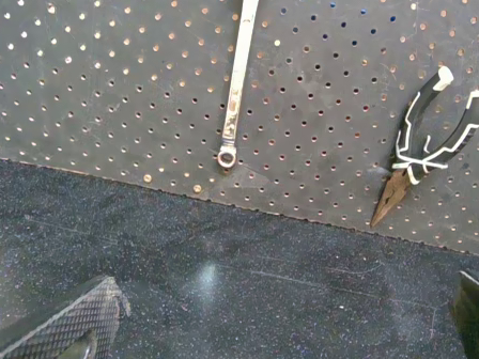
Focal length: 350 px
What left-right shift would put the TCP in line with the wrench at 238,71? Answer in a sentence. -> Centering the tool tip on the wrench at 238,71 calls for a sideways translation of 0.049 metres to the left.
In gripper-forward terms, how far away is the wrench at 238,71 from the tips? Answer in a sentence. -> For the fingertips to be even with the wrench at 238,71, the arm must advance 0.238 metres.
